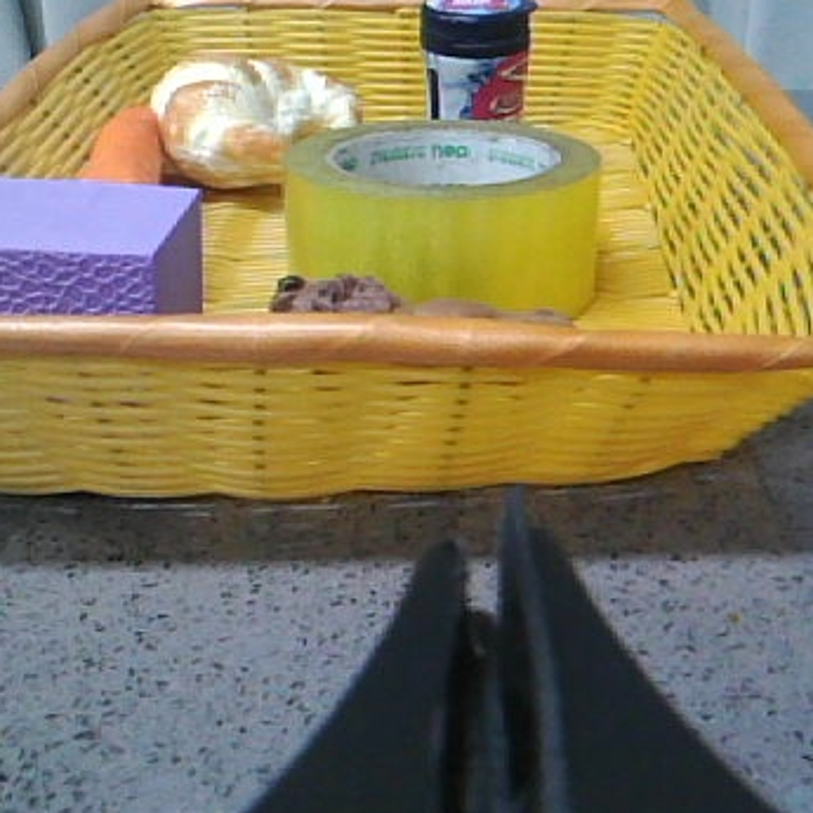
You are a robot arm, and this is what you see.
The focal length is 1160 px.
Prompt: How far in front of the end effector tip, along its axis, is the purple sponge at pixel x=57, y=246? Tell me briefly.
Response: Close to 17 cm.

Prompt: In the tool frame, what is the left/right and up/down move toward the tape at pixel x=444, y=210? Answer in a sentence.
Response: To line the gripper up with the tape at pixel x=444, y=210 in its own frame, it should move 1 cm to the left and 3 cm down.

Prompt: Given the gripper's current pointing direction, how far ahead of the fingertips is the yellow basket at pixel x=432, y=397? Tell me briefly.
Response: Roughly 14 cm ahead of the tips.

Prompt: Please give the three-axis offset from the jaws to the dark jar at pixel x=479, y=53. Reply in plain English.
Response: To get to the dark jar at pixel x=479, y=53: 0 cm to the left, 0 cm up and 40 cm forward.

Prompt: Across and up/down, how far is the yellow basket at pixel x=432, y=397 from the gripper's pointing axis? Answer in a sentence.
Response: The sideways and vertical offset from the gripper's axis to the yellow basket at pixel x=432, y=397 is 1 cm to the left and 4 cm down.

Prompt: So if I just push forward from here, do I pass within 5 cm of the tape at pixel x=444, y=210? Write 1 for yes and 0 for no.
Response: 1

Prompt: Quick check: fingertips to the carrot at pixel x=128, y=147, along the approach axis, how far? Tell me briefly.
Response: Something like 34 cm.

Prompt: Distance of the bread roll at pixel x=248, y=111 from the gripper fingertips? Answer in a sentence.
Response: It's 41 cm.

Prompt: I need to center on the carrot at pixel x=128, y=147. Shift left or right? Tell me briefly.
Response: Left, judging by the image.

